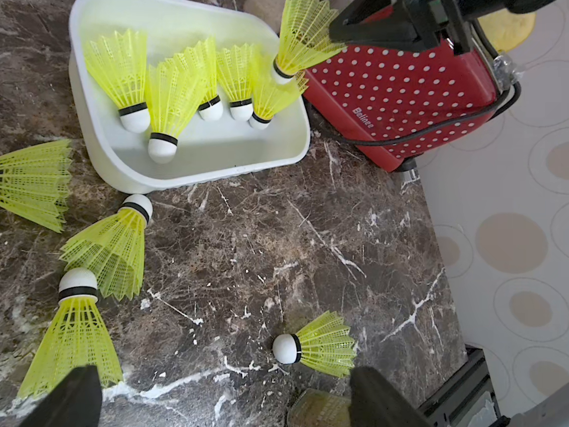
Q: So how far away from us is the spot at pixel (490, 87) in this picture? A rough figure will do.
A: I'd say 466 mm.
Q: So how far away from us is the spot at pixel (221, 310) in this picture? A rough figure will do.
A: I'd say 333 mm.
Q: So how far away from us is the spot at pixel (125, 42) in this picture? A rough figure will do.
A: I'd say 247 mm.
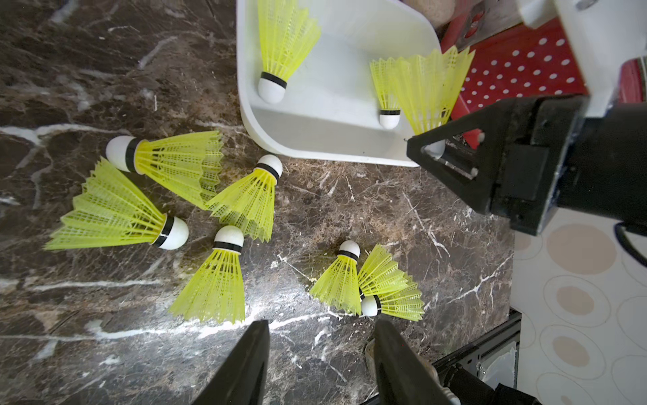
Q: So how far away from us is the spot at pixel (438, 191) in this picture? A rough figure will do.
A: I'd say 399 mm.
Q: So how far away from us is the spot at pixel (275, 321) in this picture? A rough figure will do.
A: I'd say 265 mm.
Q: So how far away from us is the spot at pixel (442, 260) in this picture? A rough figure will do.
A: I'd say 416 mm.
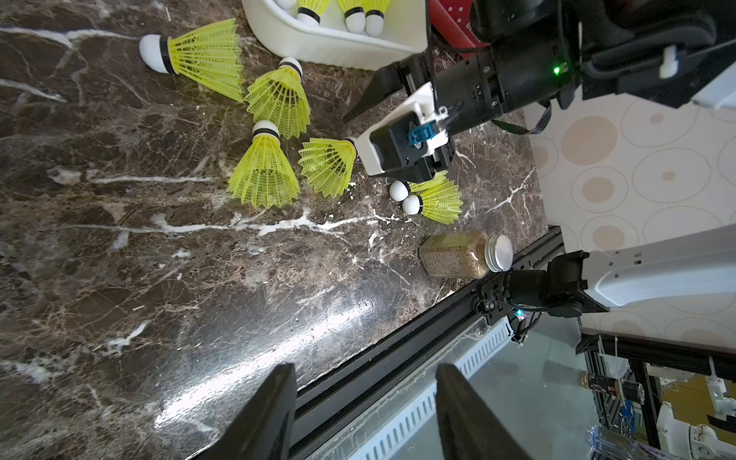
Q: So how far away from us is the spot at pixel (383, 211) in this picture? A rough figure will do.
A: I'd say 361 mm.
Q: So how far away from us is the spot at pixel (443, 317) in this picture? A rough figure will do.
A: I'd say 404 mm.
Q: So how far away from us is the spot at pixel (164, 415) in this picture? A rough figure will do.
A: I'd say 210 mm.
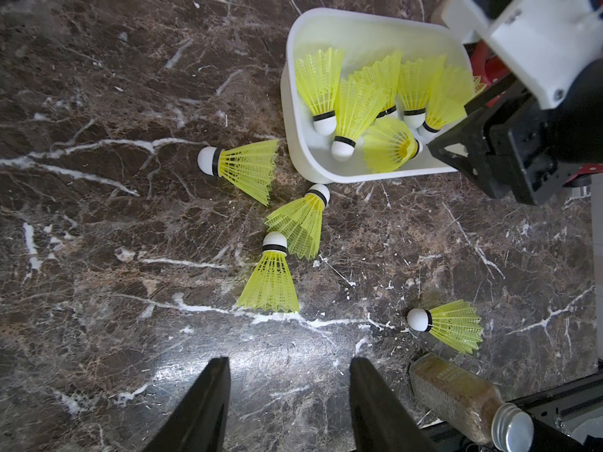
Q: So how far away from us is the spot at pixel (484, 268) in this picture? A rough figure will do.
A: I'd say 419 mm.
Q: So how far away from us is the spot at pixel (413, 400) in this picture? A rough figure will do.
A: I'd say 358 mm.
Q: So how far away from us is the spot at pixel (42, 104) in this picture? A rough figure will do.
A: I'd say 214 mm.
